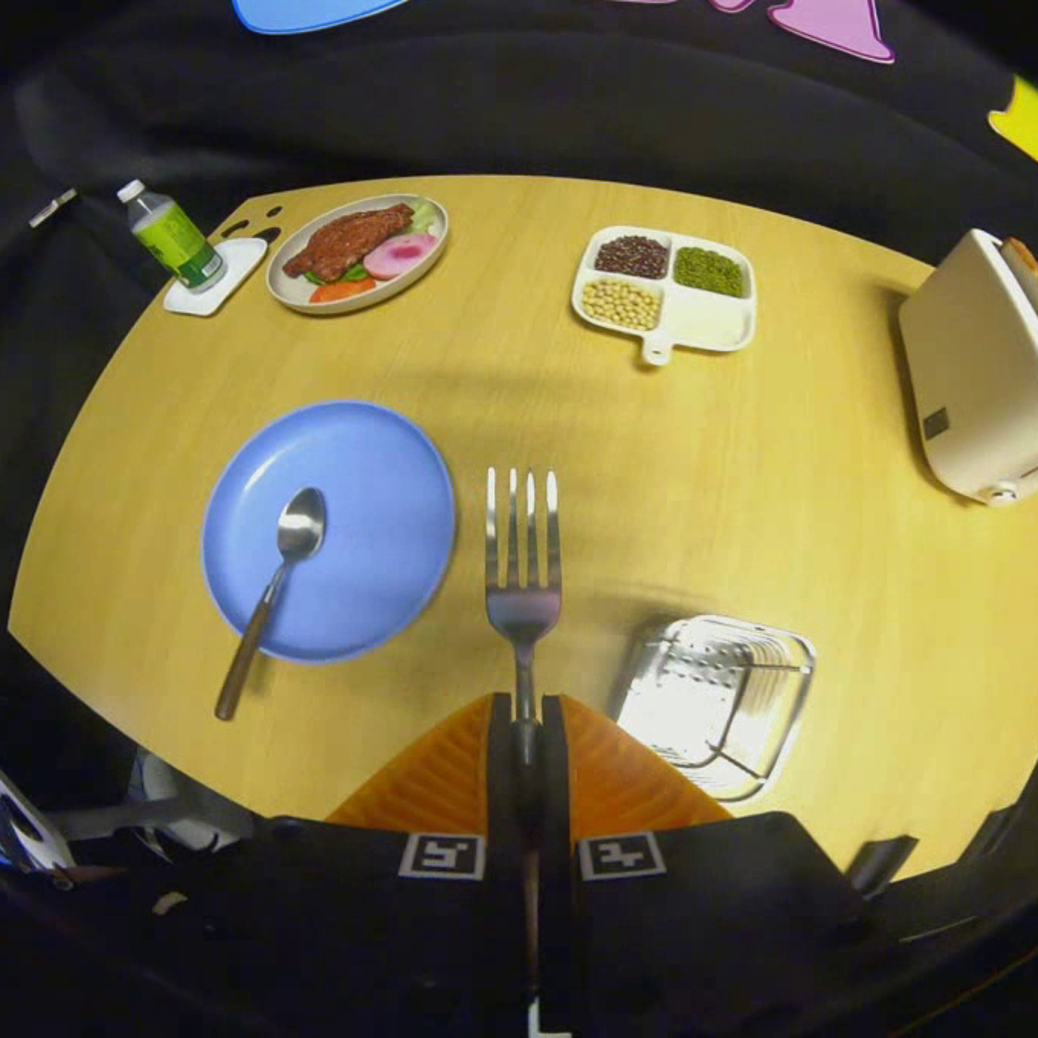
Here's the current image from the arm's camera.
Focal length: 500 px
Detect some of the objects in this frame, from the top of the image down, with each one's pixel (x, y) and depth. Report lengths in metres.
1. plate of food: [361, 254]; 0.442 m
2. white coaster: [241, 257]; 0.489 m
3. plate of food: [666, 290]; 0.389 m
4. white divided plate: [701, 319]; 0.382 m
5. silver spoon: [301, 525]; 0.346 m
6. blue plate: [386, 547]; 0.339 m
7. metal wire basket: [721, 699]; 0.275 m

